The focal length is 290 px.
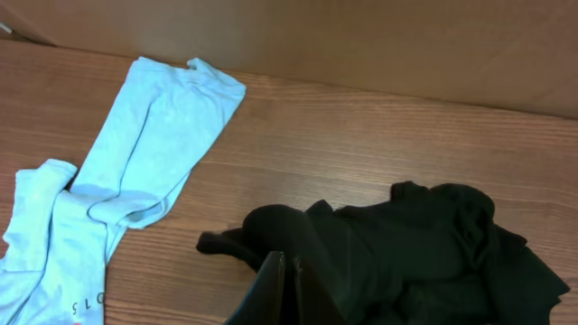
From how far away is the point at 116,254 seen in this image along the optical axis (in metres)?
0.409

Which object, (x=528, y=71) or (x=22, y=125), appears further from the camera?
(x=22, y=125)

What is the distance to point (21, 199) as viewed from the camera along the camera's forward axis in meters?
0.415

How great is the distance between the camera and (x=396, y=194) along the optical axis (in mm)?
441

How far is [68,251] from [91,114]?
0.709 ft

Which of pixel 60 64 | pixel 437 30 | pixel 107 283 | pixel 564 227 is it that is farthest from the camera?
pixel 60 64

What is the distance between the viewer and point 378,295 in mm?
381

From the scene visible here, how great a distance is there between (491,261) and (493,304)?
56 millimetres

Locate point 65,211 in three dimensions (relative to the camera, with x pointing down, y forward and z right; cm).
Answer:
(6.6, 39.4, -30.5)

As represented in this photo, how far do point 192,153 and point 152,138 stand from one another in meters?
0.070

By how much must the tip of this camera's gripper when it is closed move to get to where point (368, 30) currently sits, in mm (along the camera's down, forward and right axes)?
(-198, 266, 98)

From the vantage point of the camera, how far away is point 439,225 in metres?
0.405

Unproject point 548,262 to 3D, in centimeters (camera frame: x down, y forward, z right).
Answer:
(14.6, 42.7, 38.0)

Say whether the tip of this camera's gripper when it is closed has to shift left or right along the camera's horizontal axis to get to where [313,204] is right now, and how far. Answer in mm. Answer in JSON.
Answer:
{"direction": "right", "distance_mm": 36}

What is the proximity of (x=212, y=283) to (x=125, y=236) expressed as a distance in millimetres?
142

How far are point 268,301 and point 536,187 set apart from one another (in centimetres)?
56.2

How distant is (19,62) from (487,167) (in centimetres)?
80.1

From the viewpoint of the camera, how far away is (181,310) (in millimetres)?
391

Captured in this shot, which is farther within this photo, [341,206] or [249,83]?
[249,83]

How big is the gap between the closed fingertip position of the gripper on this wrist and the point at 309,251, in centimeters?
28.4

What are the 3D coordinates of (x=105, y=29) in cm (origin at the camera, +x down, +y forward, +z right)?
(-20.2, 43.8, -27.9)

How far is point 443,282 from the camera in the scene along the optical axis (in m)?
0.389

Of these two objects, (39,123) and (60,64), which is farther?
(60,64)

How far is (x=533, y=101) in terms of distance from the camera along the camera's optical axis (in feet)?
1.546

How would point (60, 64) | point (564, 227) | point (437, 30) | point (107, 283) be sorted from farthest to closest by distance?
1. point (60, 64)
2. point (564, 227)
3. point (107, 283)
4. point (437, 30)

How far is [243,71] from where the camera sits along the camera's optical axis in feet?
1.654

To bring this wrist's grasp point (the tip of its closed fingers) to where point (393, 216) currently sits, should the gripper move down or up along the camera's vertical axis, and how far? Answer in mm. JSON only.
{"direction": "down", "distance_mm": 41}
